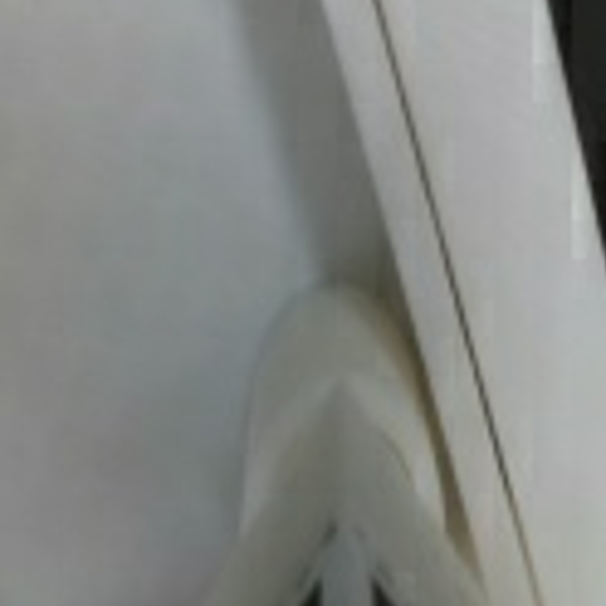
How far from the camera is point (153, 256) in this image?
0.144m

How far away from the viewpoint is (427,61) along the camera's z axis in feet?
0.364

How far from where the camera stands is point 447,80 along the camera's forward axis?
0.111 metres

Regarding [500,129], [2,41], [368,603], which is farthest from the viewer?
[2,41]

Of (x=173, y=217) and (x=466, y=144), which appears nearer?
(x=466, y=144)

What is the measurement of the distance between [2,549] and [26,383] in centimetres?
2.2

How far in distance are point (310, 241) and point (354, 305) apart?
1.2 cm

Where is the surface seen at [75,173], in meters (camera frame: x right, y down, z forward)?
(-0.041, -0.013, 0.141)

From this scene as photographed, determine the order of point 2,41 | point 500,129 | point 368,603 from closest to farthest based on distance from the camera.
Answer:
point 368,603, point 500,129, point 2,41

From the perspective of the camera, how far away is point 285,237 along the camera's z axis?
0.143 meters

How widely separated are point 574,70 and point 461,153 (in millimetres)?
38

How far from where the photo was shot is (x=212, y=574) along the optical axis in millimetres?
156

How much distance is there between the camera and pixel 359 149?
0.139m

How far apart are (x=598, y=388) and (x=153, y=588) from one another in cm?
8.8

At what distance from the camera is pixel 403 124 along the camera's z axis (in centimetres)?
11.3

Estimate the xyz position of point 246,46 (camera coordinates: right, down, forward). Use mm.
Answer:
(-10, -25, 136)

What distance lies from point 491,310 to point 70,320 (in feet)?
0.255

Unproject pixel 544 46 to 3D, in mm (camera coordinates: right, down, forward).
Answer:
(34, -21, 110)

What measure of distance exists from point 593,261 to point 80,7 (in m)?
0.088

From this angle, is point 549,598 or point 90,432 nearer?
point 549,598

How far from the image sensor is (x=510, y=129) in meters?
0.113

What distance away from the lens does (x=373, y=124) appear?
113 millimetres

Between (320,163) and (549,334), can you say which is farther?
(320,163)
